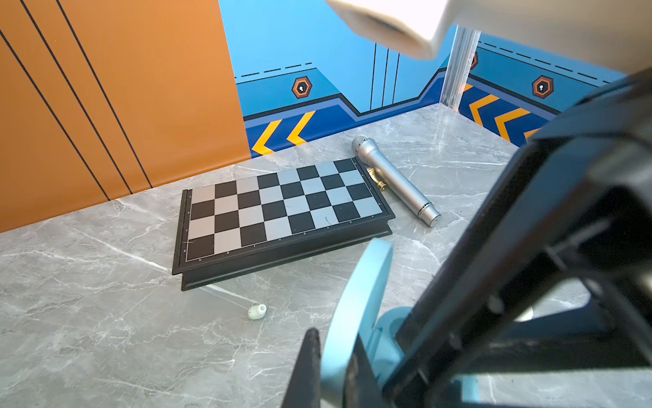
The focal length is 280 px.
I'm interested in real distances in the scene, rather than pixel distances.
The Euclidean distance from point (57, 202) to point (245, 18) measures 44.9 cm.
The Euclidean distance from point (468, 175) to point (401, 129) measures 19.8 cm.
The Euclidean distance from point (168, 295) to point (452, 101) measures 80.7 cm.
